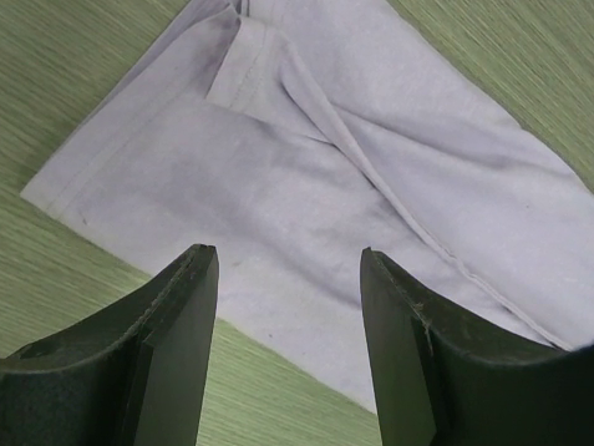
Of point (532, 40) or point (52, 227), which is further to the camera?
point (532, 40)

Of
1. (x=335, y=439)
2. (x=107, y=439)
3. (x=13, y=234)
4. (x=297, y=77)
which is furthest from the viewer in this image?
(x=335, y=439)

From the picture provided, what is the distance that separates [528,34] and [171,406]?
12.74 inches

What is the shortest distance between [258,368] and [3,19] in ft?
0.713

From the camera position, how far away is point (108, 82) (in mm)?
230

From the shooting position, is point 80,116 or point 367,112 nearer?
point 80,116

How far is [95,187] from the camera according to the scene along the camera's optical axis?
9.26 inches

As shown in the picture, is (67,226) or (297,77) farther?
(297,77)

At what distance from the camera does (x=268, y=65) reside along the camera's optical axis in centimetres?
24.8

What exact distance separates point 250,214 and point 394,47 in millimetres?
126

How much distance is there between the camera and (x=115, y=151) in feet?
0.770

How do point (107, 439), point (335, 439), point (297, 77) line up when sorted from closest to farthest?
point (107, 439) → point (297, 77) → point (335, 439)

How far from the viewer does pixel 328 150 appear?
0.276 m

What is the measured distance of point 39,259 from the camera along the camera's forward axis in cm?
23.3

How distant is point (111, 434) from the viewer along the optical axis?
6.5 centimetres

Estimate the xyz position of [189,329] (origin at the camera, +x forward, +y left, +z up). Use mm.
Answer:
(110, 24, -24)

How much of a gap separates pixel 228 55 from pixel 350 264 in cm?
13.8

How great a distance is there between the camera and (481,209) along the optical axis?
1.045 feet

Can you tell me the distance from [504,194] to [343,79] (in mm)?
139

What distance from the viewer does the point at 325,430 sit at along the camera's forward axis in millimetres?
311

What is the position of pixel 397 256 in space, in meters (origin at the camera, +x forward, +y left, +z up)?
(0.303, -0.062, -0.020)

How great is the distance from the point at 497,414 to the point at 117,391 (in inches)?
1.89

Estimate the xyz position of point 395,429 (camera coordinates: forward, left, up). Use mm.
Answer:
(102, -20, -42)
